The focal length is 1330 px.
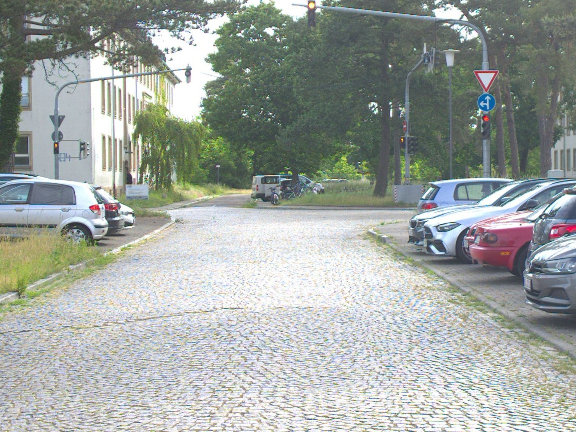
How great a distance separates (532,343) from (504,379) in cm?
260

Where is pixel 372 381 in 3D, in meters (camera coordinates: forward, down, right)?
(9.85, 1.22, 0.63)

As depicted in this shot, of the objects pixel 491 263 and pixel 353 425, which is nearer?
pixel 353 425

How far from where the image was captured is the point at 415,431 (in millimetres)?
7923

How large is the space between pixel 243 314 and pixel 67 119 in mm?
54407

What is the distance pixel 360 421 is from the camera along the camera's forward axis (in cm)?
823

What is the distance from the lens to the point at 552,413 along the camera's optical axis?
869 cm

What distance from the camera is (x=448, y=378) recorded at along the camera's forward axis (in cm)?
1008

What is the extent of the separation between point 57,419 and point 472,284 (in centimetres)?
1159

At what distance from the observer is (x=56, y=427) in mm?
8212

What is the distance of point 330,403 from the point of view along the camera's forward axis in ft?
28.9

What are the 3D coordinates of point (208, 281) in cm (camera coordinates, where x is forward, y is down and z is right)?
(1917, 93, -115)

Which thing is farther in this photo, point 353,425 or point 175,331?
point 175,331

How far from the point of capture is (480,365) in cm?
1090

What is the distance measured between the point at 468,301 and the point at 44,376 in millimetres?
8058

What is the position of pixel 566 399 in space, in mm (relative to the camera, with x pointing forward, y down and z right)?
(9357, 1291, 1968)

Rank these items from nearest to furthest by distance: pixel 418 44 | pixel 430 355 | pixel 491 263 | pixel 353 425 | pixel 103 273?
pixel 353 425 < pixel 430 355 < pixel 491 263 < pixel 103 273 < pixel 418 44

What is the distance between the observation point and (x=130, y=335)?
12.9 m

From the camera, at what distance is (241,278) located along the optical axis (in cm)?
1975

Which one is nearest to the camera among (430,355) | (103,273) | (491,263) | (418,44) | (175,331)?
(430,355)

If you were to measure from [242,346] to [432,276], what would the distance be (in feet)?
32.9

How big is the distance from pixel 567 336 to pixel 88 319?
5.21 m

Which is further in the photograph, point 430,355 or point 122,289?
point 122,289
